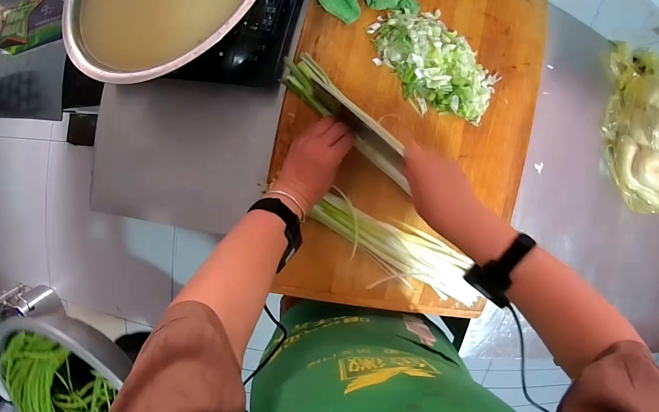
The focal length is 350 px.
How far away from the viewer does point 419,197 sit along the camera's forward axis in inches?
15.57

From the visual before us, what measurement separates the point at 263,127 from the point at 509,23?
0.49 metres

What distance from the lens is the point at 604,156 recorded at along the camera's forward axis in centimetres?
59.7

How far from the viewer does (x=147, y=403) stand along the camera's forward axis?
0.19 meters

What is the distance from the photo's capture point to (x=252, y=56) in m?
0.50

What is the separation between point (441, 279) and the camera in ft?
1.93

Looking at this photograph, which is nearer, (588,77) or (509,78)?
(509,78)

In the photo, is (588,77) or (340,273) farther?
(588,77)

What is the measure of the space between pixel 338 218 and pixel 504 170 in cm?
30.6

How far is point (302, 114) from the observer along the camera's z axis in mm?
537

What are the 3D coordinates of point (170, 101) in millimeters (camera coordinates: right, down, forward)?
(-296, -195, 577)

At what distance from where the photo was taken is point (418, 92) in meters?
0.53

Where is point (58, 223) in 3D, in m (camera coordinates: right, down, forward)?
(-1.295, 0.038, 1.280)

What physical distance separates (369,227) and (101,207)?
1.746 ft

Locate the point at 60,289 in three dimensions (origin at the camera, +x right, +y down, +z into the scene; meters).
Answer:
(-1.369, 0.362, 1.322)

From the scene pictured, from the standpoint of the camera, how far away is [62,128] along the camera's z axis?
1.24m

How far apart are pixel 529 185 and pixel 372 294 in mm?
384

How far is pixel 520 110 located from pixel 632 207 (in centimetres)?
42.3

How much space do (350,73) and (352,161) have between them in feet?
0.47

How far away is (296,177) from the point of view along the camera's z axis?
484 millimetres
